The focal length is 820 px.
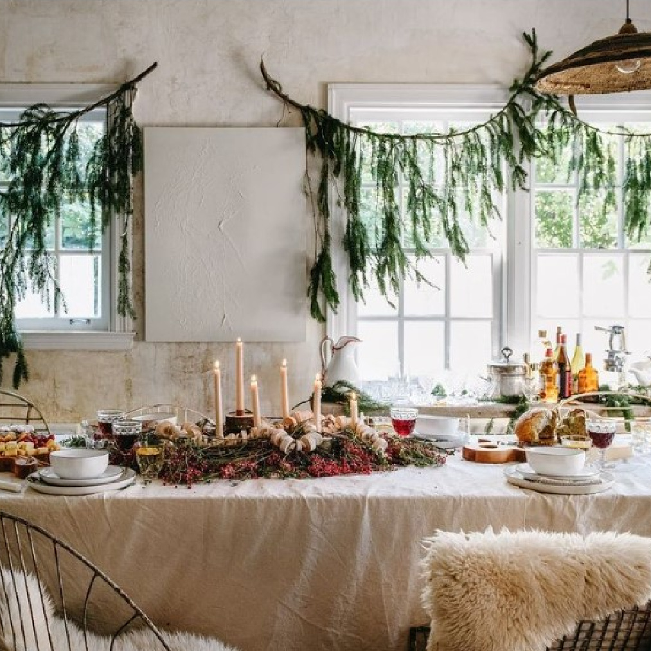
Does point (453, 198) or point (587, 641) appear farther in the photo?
point (453, 198)

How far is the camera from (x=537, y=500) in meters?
2.05

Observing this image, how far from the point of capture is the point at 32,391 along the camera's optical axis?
4.21 meters

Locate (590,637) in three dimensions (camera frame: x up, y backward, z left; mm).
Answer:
(-532, -1391, -452)

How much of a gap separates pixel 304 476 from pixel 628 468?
3.12 feet

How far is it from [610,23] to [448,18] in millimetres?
836

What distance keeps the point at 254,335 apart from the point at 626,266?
2.02m

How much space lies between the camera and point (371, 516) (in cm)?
204

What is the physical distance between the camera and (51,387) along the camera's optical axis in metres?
4.21

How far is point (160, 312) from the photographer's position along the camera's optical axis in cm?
417

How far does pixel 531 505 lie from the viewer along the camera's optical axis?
205cm

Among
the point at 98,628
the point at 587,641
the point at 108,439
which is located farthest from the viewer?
the point at 108,439

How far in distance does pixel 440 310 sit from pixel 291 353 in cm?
84

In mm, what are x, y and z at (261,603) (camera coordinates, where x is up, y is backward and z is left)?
(-683, -2002, 156)

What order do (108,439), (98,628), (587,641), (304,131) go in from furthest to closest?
(304,131)
(108,439)
(98,628)
(587,641)

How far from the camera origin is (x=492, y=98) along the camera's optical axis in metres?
4.18

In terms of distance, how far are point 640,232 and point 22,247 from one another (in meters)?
3.18

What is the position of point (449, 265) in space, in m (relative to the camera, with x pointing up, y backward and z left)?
(0.32, -4.37, -0.67)

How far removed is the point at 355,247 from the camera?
4.13 meters

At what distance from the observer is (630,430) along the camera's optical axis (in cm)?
289

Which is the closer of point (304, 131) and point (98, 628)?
point (98, 628)

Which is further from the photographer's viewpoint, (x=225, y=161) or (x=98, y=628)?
(x=225, y=161)

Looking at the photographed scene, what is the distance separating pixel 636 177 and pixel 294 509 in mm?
3022
